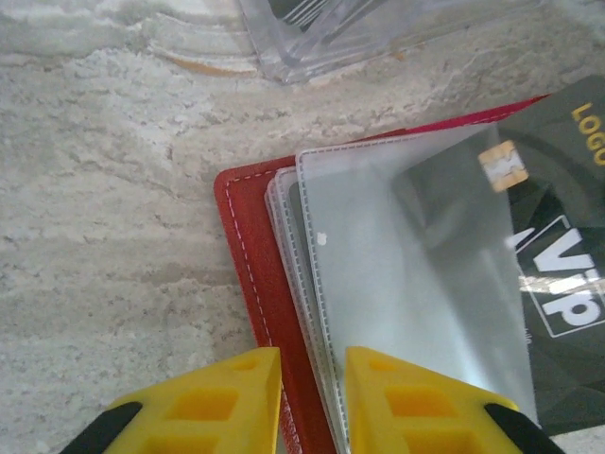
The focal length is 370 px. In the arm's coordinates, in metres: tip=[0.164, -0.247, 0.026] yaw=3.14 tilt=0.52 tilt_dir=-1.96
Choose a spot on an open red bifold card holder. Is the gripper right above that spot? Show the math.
Open red bifold card holder: pixel (248, 265)
Spot straight below the gripper: (309, 362)
Offset right in the image ~ -0.016 m
Offset up in the image ~ 0.026 m
Image right, in the arm's axes = (cos(yaw), sin(yaw)) = (cos(3.14), sin(3.14)) = (-1.000, 0.002)
Image up, in the arm's axes = (-sin(yaw), cos(yaw)) = (-0.002, -1.000)
Move = offset right * image right + offset up * image up = -0.016 * (-1.000, 0.002) + 0.026 * (-0.002, -1.000) = (0.016, -0.026) m
Goal = tip + move = (0.164, -0.247) + (0.016, -0.026) = (0.180, -0.273) m
Length of the move = sqrt(0.016**2 + (-0.026)**2) = 0.031 m
Lined up (within 0.02 m)? 0.031 >= 0.02, so no
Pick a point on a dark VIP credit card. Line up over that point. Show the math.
Dark VIP credit card: pixel (558, 284)
Spot straight below the gripper: (309, 362)
Offset right in the image ~ 0.060 m
Offset up in the image ~ 0.021 m
Image right, in the arm's axes = (cos(yaw), sin(yaw)) = (cos(3.14), sin(3.14)) = (-1.000, 0.002)
Image up, in the arm's axes = (-sin(yaw), cos(yaw)) = (-0.002, -1.000)
Move = offset right * image right + offset up * image up = 0.060 * (-1.000, 0.002) + 0.021 * (-0.002, -1.000) = (-0.060, -0.021) m
Goal = tip + move = (0.164, -0.247) + (-0.060, -0.021) = (0.104, -0.268) m
Length of the move = sqrt((-0.060)**2 + (-0.021)**2) = 0.064 m
Lined up to begin with (within 0.02 m)? 0.064 >= 0.02, so no
